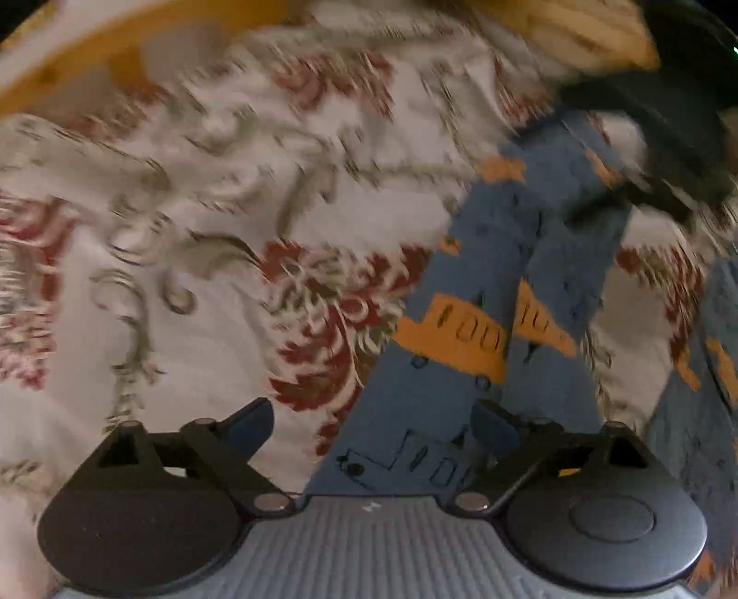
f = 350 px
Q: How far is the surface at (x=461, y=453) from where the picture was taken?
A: 17 centimeters.
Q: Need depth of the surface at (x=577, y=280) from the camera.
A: 24 centimeters.
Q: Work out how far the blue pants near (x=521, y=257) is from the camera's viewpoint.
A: 23 centimeters.
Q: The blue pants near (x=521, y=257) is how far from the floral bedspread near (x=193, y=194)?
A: 23 centimeters.
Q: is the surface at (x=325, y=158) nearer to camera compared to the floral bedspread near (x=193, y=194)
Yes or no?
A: No.
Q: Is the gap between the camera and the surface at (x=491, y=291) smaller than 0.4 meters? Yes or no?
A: Yes.
